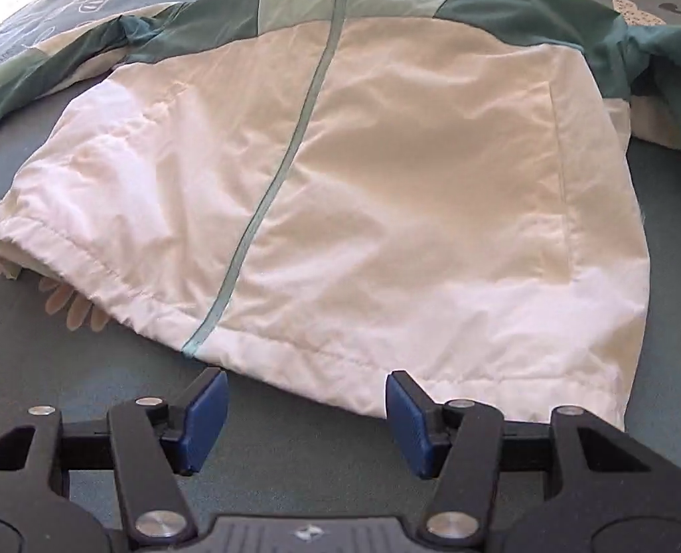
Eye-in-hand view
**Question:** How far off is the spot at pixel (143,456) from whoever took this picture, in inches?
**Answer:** About 2.9 inches.

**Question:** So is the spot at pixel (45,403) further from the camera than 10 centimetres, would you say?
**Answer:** Yep.

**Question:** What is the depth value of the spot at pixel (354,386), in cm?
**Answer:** About 23.4 centimetres.

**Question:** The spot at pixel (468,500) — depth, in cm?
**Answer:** About 6.5 centimetres.

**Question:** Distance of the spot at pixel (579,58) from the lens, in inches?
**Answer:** About 11.0 inches.

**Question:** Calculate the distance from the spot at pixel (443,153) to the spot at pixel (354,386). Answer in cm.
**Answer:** About 14.9 centimetres.

